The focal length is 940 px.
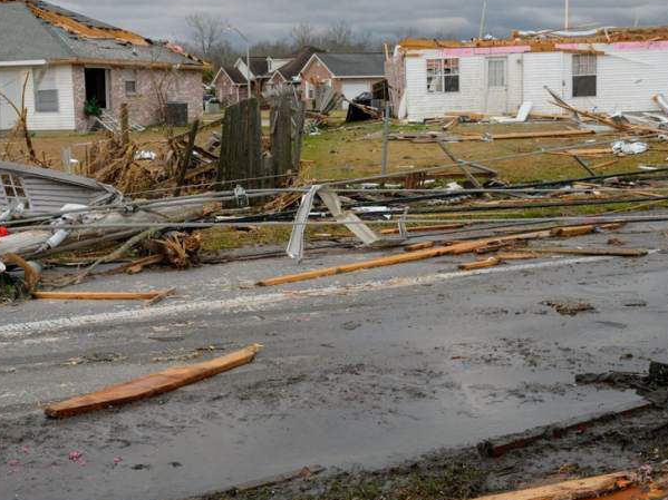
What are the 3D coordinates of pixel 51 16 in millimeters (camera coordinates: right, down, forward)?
(-11512, -9565, 37710)

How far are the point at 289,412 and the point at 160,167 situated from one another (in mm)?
9446

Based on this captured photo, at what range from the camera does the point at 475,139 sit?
2698 centimetres

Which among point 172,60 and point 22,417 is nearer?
point 22,417

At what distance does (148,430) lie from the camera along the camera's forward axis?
17.9ft

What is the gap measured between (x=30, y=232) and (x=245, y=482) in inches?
244

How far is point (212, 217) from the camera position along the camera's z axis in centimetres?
1265

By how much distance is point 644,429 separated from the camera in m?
5.39

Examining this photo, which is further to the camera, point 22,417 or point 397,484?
point 22,417

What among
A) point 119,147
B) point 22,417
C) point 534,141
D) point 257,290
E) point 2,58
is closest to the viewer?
point 22,417

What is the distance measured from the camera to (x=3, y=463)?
4.92 m

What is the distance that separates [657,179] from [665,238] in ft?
15.5

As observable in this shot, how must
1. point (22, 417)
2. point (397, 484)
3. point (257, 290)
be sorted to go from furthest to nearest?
point (257, 290)
point (22, 417)
point (397, 484)

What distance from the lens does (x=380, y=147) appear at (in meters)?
24.8

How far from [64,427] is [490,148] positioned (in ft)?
65.7

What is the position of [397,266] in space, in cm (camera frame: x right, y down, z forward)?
(68, 18, 1019)

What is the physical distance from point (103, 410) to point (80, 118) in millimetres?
29995

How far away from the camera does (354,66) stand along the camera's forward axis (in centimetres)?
6898

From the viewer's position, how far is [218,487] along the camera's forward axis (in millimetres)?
4698

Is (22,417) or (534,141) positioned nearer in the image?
(22,417)

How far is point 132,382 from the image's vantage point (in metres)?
6.15

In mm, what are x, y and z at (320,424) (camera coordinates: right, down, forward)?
(-81, 1035, 5554)

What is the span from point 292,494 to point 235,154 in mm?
10068
